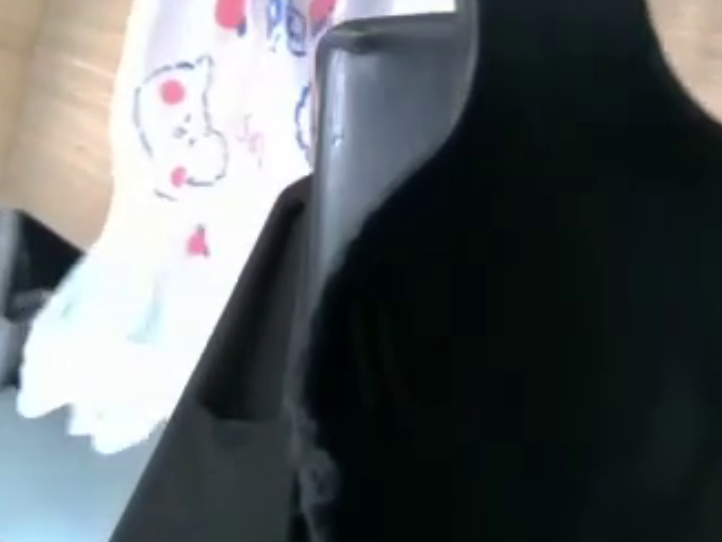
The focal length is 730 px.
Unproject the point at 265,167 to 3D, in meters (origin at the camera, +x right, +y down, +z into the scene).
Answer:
(-0.048, -0.053, 0.367)

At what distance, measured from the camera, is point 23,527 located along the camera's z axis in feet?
5.933

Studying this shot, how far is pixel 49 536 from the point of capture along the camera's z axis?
1732mm

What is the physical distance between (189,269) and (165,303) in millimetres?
21

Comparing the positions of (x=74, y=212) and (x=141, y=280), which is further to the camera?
(x=74, y=212)

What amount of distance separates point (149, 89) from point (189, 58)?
25 millimetres

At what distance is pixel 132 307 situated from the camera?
34.4 cm

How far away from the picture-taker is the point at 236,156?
37.1cm

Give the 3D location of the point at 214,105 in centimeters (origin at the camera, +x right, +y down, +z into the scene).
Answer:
(-7.4, -8.4, 36.5)

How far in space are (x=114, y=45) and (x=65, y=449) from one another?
1443 mm

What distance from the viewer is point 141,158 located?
0.346 meters

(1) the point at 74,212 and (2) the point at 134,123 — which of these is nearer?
(2) the point at 134,123

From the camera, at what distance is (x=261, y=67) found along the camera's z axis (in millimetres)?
367

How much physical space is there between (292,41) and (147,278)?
0.140 m

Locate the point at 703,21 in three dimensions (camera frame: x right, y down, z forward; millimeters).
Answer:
(137, -100, 280)

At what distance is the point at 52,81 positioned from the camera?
1.939ft

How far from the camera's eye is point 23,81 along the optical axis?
622 millimetres

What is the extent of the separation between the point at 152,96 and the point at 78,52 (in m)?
0.272

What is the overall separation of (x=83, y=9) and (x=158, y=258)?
0.318 meters

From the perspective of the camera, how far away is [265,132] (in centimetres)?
36.6
